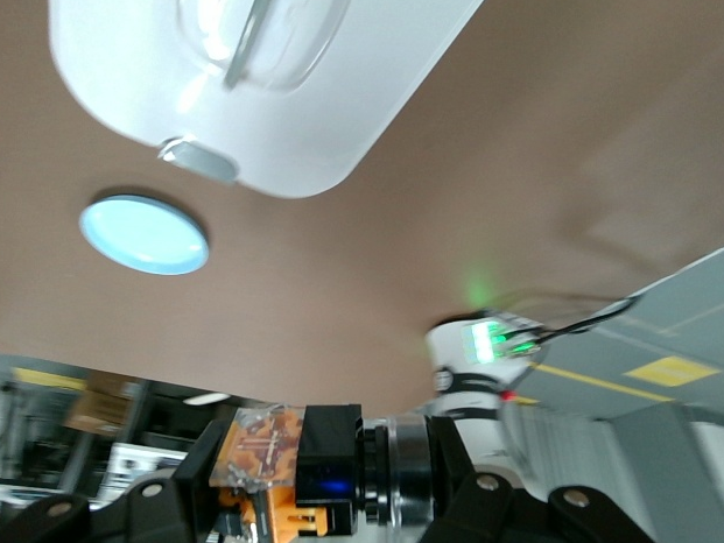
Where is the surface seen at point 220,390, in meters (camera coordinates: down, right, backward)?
(0.354, -0.419, -1.332)

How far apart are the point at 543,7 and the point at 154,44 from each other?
350 millimetres

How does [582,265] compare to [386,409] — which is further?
[386,409]

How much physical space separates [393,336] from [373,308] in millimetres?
131

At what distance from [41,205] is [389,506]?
0.768 metres

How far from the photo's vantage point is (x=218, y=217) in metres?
0.693

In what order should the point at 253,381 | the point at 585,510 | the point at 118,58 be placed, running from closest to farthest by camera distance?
the point at 585,510, the point at 118,58, the point at 253,381

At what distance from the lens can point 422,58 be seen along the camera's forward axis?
31.8cm

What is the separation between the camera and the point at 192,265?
0.777 m

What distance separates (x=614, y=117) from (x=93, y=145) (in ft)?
2.125

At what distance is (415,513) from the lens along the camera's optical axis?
0.125 metres

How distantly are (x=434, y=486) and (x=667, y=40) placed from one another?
51.5cm

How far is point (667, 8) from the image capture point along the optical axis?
16.60 inches

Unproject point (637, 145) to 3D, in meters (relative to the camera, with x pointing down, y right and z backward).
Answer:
(-0.156, 0.338, -0.551)

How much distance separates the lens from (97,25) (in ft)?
0.983

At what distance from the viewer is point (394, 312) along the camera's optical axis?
91.3 cm

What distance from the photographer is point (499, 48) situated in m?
0.459

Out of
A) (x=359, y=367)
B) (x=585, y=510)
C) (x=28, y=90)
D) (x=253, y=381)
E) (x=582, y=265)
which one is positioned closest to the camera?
(x=585, y=510)

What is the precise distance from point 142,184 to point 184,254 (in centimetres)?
16.0

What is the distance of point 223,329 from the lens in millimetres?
1006

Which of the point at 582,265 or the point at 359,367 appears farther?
the point at 359,367

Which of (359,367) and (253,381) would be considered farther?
(253,381)

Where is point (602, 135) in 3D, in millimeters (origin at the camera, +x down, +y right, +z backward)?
(-164, 290, -542)
